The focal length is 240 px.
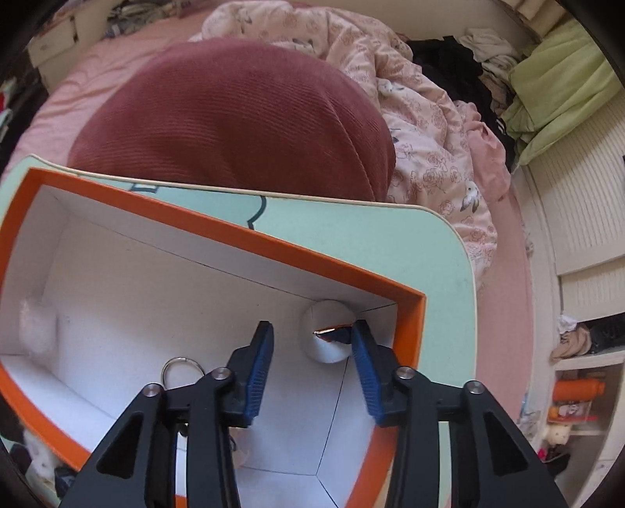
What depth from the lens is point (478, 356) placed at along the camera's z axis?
16.19 inches

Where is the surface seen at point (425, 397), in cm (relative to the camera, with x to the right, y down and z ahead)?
(3.7, 4.4, 6.4)

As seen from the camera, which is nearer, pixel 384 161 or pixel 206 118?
pixel 206 118

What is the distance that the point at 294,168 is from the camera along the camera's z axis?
164mm

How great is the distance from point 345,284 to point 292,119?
0.412 feet

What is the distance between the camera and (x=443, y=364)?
0.167 meters

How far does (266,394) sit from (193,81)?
231 mm

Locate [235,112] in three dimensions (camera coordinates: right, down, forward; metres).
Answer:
(-0.055, -0.110, 0.141)

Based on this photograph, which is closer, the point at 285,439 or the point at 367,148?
the point at 285,439

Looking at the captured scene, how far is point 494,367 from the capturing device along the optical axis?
0.424m

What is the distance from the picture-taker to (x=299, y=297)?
145 mm

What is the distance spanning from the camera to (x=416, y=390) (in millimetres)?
69

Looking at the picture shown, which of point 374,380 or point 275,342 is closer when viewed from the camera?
point 374,380

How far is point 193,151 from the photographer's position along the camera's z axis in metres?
0.143

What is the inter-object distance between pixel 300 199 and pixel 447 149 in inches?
14.54

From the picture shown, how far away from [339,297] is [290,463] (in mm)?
115

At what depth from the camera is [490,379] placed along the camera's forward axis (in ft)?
1.352
